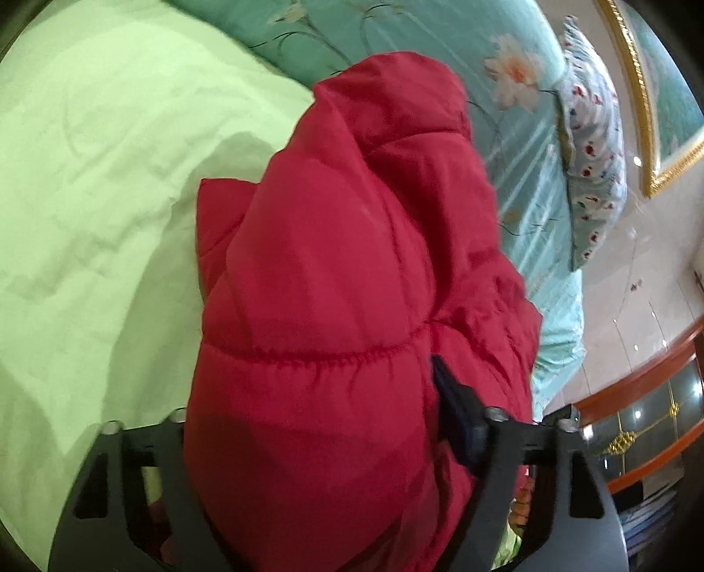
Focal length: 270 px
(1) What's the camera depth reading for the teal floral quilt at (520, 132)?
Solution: The z-distance from the camera to the teal floral quilt at (520, 132) is 0.265m.
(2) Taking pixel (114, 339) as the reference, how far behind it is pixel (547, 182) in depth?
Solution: The depth gap between pixel (114, 339) and the farther pixel (547, 182) is 0.253m.
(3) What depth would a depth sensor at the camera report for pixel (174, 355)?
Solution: Pixel (174, 355) appears at a camera distance of 0.110m.
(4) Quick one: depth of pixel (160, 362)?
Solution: The depth of pixel (160, 362) is 0.104m.
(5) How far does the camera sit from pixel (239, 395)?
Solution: Looking through the camera, pixel (239, 395) is about 0.068m away.
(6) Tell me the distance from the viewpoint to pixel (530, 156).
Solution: From where the picture was taken, pixel (530, 156) is about 0.294m away.
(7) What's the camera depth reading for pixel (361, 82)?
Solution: The distance between the lens and pixel (361, 82) is 0.106m.
